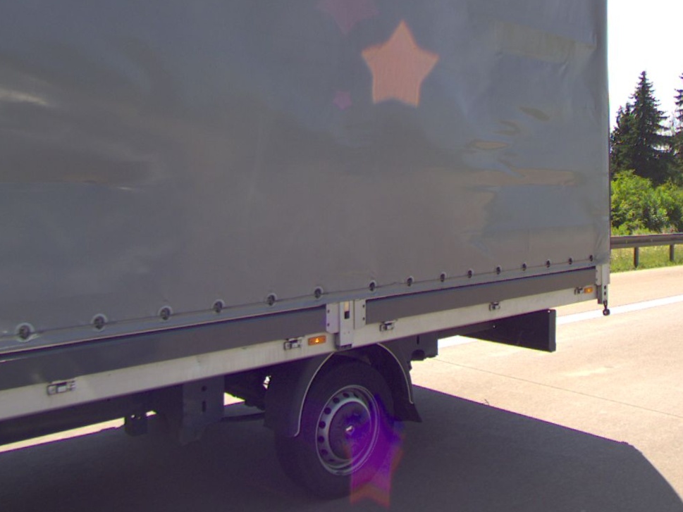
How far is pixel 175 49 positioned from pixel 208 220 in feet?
2.12

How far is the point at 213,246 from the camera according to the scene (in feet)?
9.16

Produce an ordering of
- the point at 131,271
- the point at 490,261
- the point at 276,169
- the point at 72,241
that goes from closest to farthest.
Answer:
the point at 72,241 < the point at 131,271 < the point at 276,169 < the point at 490,261

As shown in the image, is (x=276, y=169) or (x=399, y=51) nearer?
(x=276, y=169)

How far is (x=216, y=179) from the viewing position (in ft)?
9.14

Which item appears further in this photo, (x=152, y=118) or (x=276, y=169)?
(x=276, y=169)

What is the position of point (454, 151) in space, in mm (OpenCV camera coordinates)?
(586, -528, 3617)

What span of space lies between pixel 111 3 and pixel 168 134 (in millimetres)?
486

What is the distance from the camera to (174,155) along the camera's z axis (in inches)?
104

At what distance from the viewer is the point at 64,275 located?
2.35m

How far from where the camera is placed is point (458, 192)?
12.1 ft

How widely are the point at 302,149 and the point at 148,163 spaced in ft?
2.38

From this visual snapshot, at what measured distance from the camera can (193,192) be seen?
2.75 metres

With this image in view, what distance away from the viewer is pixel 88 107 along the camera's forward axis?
235 centimetres

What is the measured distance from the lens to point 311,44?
9.76ft

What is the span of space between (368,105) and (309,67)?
37 cm

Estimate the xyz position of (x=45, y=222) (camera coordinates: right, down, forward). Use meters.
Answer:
(-0.98, -0.11, 2.30)

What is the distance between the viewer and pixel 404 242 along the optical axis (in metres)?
3.47

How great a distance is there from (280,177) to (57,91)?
1000 mm

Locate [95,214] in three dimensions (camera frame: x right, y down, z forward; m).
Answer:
(-0.86, -0.14, 2.43)

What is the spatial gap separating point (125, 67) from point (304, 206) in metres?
0.99

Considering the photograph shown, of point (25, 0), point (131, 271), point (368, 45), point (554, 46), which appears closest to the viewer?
point (25, 0)

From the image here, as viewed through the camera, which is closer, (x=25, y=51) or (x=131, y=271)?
(x=25, y=51)
